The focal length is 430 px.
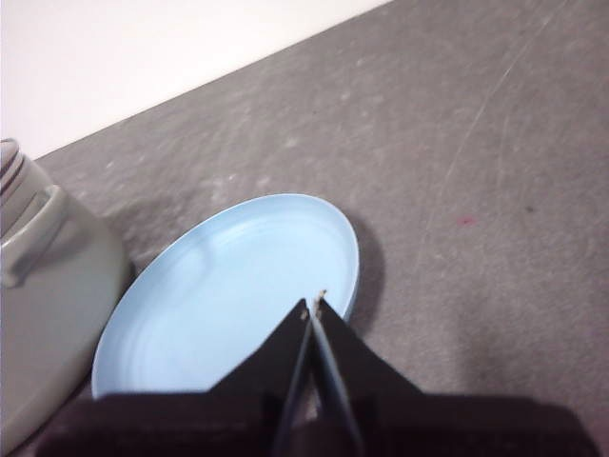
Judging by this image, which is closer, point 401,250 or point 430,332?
point 430,332

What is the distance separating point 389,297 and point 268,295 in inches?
3.57

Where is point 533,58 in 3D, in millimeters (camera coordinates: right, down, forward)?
(192, -147, 375)

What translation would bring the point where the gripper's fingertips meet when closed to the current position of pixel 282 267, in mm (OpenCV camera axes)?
(-22, 4, 188)

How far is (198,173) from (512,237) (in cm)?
37.1

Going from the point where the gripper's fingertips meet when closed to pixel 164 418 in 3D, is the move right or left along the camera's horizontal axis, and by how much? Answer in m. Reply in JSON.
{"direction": "left", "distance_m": 0.018}

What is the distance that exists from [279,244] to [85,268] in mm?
142

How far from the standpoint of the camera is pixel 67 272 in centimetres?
29.7

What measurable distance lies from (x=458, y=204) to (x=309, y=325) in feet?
0.692

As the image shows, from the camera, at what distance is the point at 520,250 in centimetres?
24.4

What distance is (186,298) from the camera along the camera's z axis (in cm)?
34.2

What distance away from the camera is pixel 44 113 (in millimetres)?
879

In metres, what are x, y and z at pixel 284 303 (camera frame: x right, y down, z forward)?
(-0.019, 0.052, 0.294)

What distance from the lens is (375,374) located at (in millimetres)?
86

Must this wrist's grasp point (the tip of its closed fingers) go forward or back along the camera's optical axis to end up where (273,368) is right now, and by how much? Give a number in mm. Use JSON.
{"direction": "back", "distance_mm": 47}

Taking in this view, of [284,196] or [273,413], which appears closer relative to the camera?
[273,413]

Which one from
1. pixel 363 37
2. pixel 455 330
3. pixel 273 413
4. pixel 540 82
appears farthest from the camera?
pixel 363 37

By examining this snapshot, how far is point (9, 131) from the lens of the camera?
91.8cm

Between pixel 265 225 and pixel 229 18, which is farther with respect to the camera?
pixel 229 18

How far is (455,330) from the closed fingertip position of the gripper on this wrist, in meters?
0.123

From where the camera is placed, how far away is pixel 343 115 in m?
0.458

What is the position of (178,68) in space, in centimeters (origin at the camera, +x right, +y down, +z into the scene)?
(-24.4, -29.0, 78.6)

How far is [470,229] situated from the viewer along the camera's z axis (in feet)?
0.888

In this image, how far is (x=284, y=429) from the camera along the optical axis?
0.264ft

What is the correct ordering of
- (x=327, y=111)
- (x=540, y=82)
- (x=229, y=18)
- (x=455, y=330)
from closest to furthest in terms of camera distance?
(x=455, y=330) < (x=540, y=82) < (x=327, y=111) < (x=229, y=18)

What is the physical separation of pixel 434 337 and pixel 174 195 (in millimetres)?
363

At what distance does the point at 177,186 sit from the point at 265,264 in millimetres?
233
